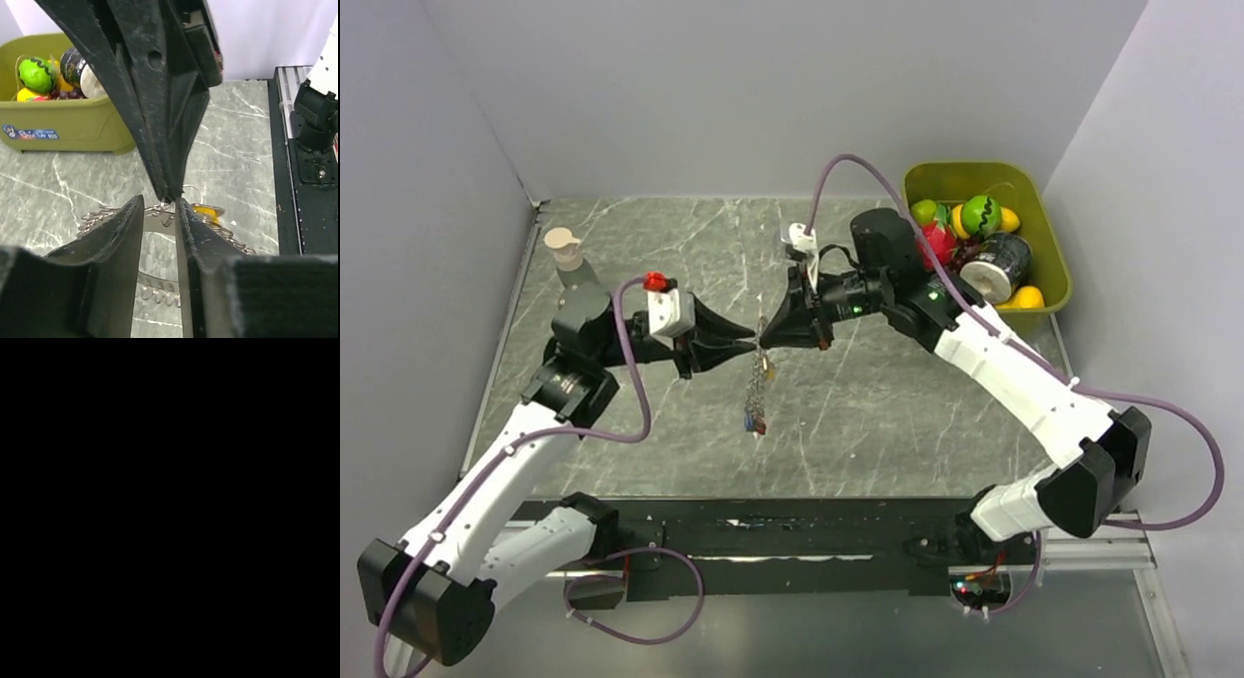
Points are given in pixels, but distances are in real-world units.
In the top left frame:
[request] Straight-line distance, the spot at pixel (194, 213) to the spot at pixel (318, 38)?
[reply] That's roughly 750 millimetres.
[request] Judging from the image, how far is the spot at pixel (141, 45) from the spot at pixel (298, 109)?
[reply] approx 441 millimetres
[request] I want to know how far the spot at pixel (298, 109) is from the camera.
[reply] That's 489 millimetres.
[request] Distance from camera: which is greater, the spot at pixel (141, 45) or the spot at pixel (278, 206)?
[reply] It would be the spot at pixel (278, 206).
